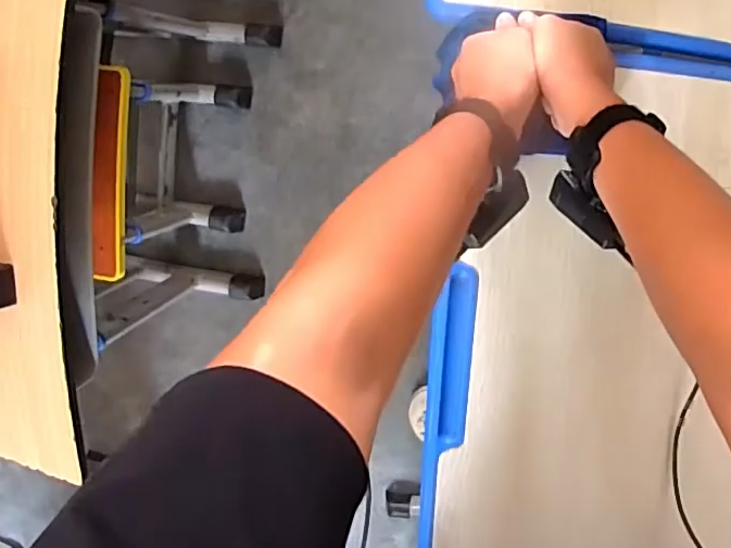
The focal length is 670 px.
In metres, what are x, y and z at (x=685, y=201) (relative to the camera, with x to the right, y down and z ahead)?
(0.169, -0.036, 0.323)

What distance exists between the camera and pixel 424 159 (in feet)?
1.262

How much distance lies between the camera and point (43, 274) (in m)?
0.700

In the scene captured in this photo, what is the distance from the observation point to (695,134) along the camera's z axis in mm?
529

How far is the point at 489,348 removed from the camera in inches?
24.25

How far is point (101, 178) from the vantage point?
38.67 inches

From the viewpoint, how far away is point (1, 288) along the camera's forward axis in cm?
70.6

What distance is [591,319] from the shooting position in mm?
575

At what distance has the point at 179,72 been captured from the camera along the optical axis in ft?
4.567

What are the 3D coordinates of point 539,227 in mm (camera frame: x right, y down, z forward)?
(152, -40, 569)

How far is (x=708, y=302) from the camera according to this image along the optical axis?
0.292 meters

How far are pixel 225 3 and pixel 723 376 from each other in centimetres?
127.5

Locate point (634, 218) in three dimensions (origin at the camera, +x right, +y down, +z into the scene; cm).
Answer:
(15.4, -3.0, 36.1)
